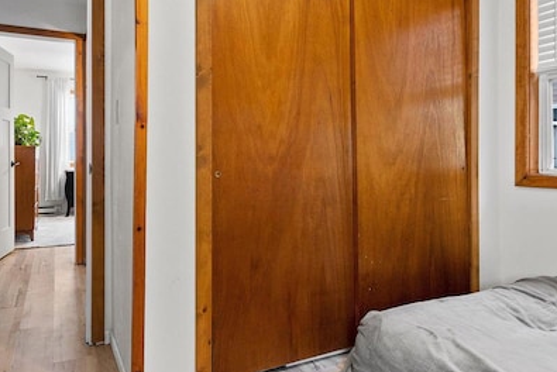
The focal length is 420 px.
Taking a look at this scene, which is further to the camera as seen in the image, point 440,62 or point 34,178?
point 34,178

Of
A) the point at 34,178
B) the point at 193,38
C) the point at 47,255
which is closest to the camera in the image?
the point at 193,38

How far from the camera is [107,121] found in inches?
88.7

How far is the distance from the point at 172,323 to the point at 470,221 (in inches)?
70.6

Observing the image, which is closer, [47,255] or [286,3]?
[286,3]

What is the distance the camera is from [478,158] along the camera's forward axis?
8.26 ft

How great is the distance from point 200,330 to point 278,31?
135cm

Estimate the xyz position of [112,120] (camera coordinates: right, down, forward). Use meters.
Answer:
(-0.88, -0.35, 2.17)

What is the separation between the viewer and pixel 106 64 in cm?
222

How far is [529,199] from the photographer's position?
249cm

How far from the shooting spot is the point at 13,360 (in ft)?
6.73

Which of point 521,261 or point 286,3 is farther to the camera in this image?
point 521,261

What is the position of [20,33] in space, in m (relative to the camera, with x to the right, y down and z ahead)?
(-2.15, -1.28, 3.34)

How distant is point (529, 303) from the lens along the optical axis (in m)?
1.78

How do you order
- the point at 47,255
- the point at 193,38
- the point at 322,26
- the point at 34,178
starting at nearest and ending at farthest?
the point at 193,38 < the point at 322,26 < the point at 47,255 < the point at 34,178

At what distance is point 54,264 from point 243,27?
306 cm

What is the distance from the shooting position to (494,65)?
2540 millimetres

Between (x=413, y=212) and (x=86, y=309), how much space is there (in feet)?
6.05

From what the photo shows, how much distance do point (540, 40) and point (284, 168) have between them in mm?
1735

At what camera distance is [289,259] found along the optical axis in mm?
1999

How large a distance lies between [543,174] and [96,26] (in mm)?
2650

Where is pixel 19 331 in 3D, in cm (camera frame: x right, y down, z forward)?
(-144, 80, 235)

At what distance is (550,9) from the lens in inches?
92.3
